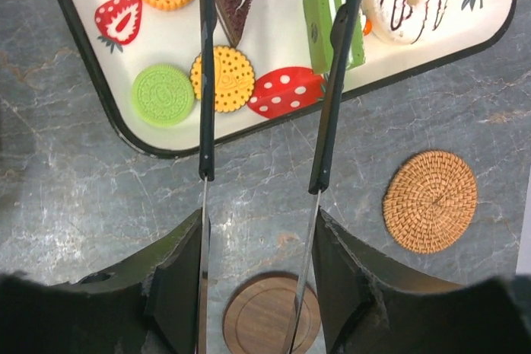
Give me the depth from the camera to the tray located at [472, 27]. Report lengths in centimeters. 28.8 cm.
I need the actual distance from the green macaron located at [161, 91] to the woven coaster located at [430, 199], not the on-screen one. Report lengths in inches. 10.0 in.
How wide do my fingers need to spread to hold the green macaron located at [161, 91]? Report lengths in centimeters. 4.3 cm.
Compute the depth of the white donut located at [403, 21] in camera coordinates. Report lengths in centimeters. 24.9 cm.
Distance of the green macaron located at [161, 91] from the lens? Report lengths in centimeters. 23.9 cm.
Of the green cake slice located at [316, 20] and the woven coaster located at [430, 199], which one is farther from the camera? The woven coaster.
